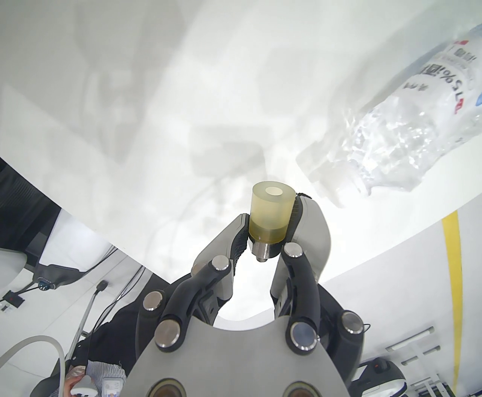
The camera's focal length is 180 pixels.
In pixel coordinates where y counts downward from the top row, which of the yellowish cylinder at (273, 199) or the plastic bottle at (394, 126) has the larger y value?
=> the yellowish cylinder
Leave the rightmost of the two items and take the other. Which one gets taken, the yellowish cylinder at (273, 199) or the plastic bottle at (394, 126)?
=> the yellowish cylinder
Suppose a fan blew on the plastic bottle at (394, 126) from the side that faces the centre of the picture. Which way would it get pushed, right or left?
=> right
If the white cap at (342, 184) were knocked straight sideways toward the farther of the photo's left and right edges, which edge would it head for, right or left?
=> left
